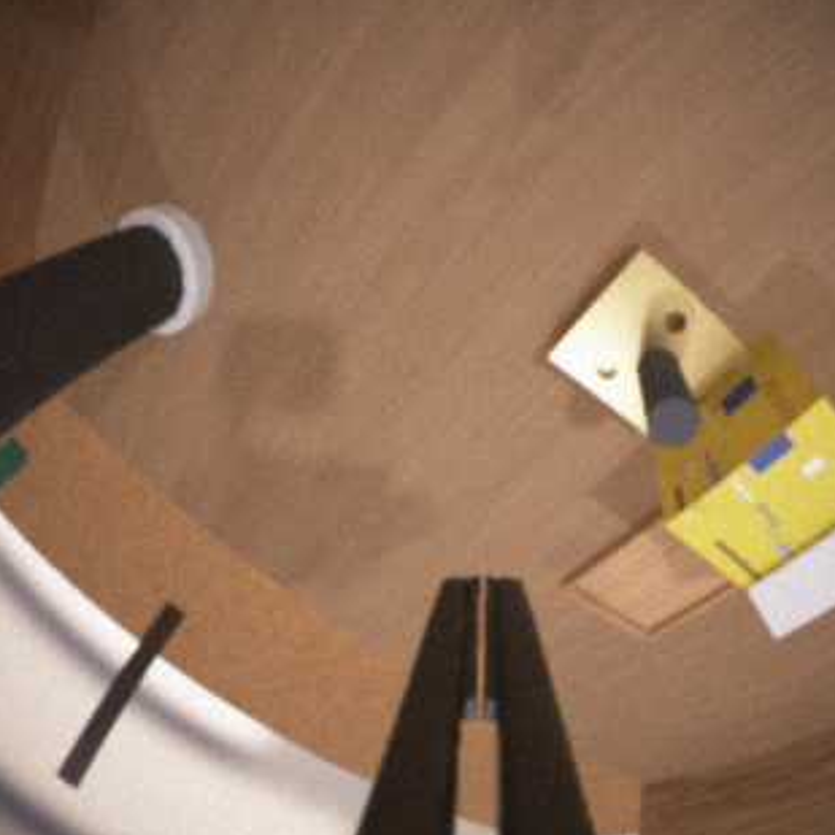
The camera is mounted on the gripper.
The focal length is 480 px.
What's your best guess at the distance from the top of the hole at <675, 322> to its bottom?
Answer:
1.5 centimeters
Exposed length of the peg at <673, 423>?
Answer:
5.3 centimeters
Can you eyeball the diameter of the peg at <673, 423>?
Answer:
2.3 centimeters
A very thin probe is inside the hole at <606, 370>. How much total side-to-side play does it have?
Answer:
1.2 centimeters
